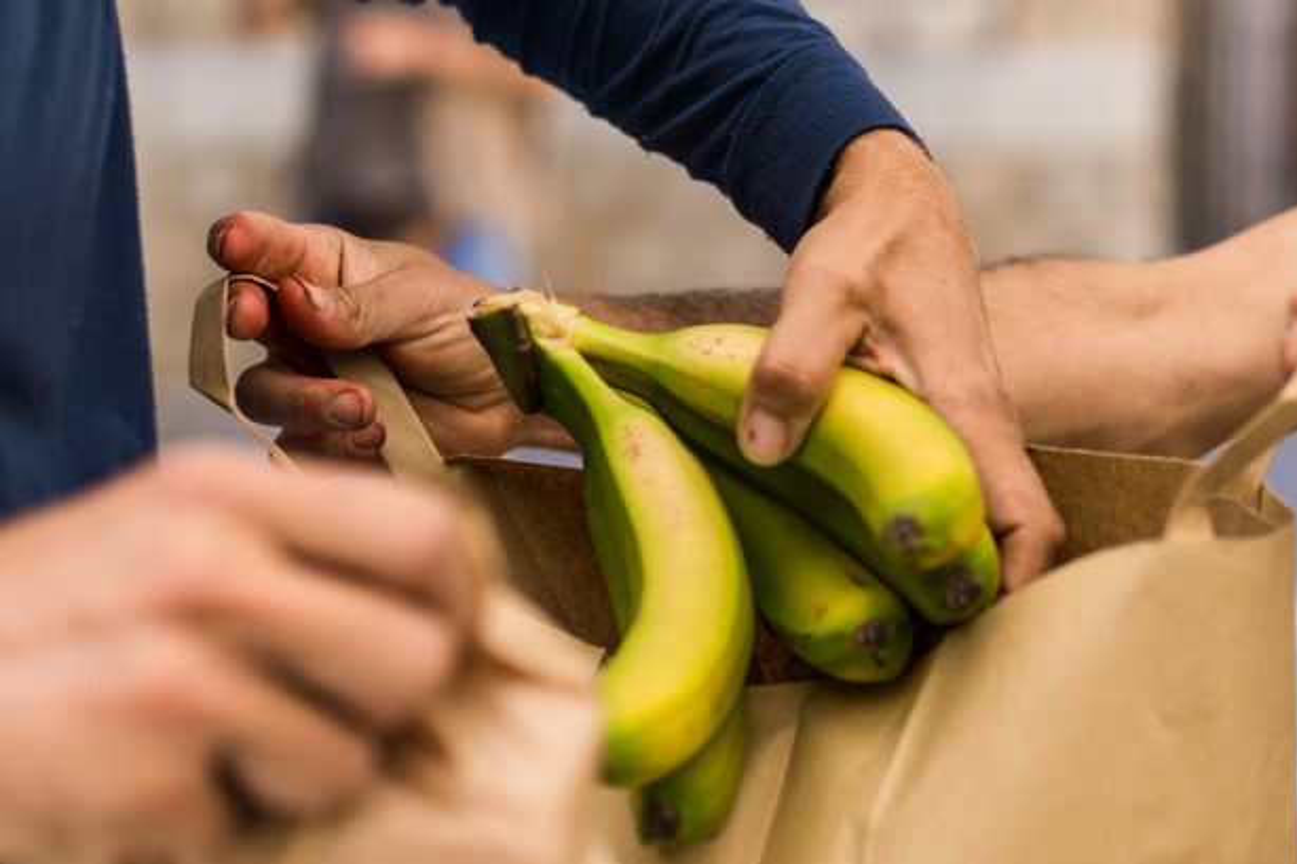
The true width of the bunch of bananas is 15.8 cm.
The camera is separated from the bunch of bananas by 89.5 cm.
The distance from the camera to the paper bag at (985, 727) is 76.0 cm.
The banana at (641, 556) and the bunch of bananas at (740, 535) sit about 7.4 cm from each other.
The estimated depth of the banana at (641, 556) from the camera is 82.9 cm.
